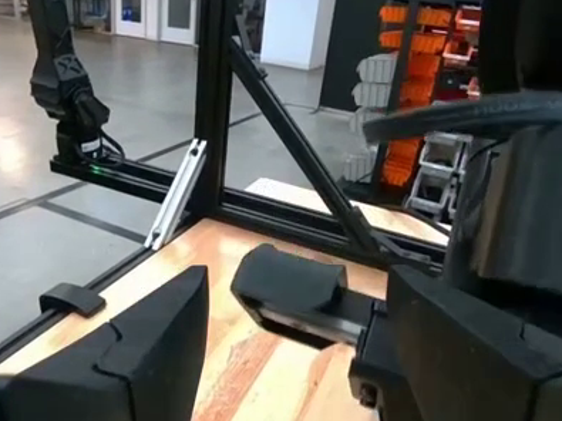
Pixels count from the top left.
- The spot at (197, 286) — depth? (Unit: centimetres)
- about 9.0cm
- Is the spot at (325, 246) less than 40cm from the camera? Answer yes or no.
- no
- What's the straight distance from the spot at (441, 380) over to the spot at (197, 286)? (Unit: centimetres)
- about 4.8cm
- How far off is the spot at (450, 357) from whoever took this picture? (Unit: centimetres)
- about 8.1cm
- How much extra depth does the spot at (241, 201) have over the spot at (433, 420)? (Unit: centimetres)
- about 57.3cm
